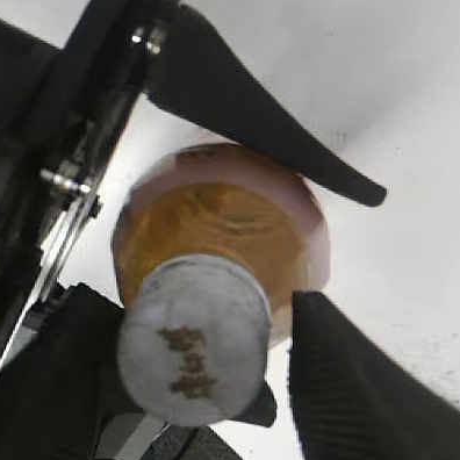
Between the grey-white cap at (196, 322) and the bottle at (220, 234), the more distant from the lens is the bottle.
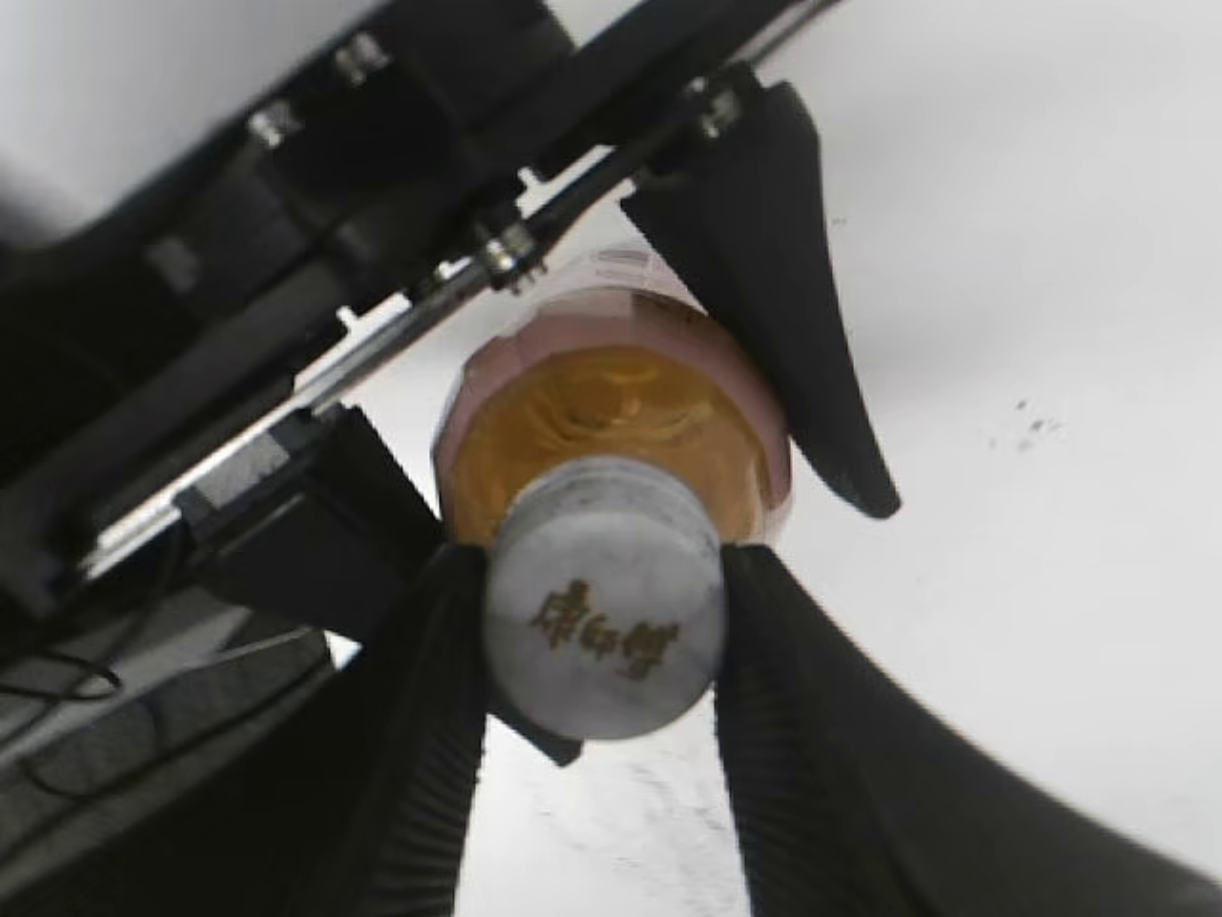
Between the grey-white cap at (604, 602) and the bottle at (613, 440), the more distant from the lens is the bottle.
